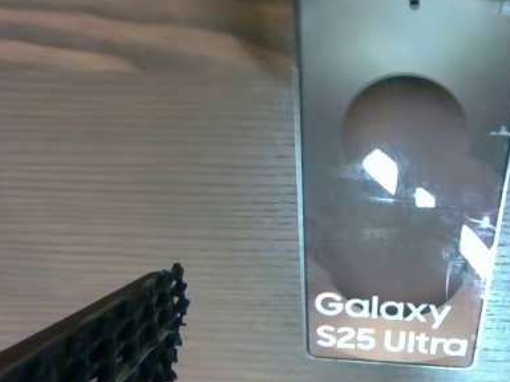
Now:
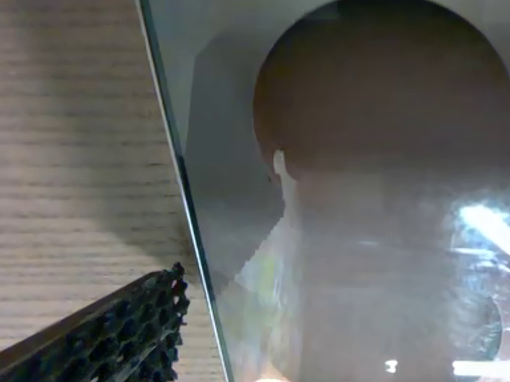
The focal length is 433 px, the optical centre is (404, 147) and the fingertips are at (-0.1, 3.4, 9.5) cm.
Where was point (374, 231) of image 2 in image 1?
[396, 194]
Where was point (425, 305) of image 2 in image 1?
[423, 240]
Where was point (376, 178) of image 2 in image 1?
[396, 166]
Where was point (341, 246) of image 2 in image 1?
[375, 205]
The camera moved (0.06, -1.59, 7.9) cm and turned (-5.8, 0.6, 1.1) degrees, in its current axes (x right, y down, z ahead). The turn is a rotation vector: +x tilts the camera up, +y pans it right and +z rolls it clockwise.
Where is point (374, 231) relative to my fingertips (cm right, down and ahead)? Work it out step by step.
Same point in image 1: (396, 194)
Lens distortion: small
With the camera's turn undone = (396, 194) rotated by (5.8, -0.6, -1.1) degrees = (392, 150)
Disparity in y = 150 − 231 = -81 px
Pixels from centre = 150 − 147 = 3 px
Depth = (focal length × move down − pixels from centre × move ahead) / disparity = (433 × (-1.59) − 3 × 7.9) / (-81) = (-688.47 − 23.7) / (-81) = -712.17 / (-81) = 8.8 cm
Right of the camera = (x − centre x) × depth / focal length = (374 − 404) × 8.8 / 433 = -0.6 cm
Down from the camera = (y − centre y) × depth / focal length = (231 − 147) × 8.8 / 433 = 1.7 cm
From the fingertips = (right, down, depth) − fingertips = (-0.6, 1.7, 8.8) − (-0.1, 3.4, 9.5) = (-0.5, -1.7, -0.7) cm
Between the fingers? no
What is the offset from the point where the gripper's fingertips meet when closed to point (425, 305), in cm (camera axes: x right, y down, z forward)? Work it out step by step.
Same point in image 1: (423, 240)
Lens distortion: small
With the camera's turn undone = (423, 240) rotated by (5.8, -0.6, -1.1) degrees = (420, 195)
Disparity in y = 195 − 305 = -110 px
Pixels from centre = 195 − 147 = 48 px
Depth = (focal length × move down − pixels from centre × move ahead) / disparity = (433 × (-1.59) − 48 × 7.9) / (-110) = (-688.47 − 379.2) / (-110) = -1067.67 / (-110) = 9.7 cm
Right of the camera = (x − centre x) × depth / focal length = (425 − 404) × 9.7 / 433 = 0.5 cm
Down from the camera = (y − centre y) × depth / focal length = (305 − 147) × 9.7 / 433 = 3.5 cm
From the fingertips = (right, down, depth) − fingertips = (0.5, 3.5, 9.7) − (-0.1, 3.4, 9.5) = (0.6, 0.1, 0.2) cm
Between the fingers? yes
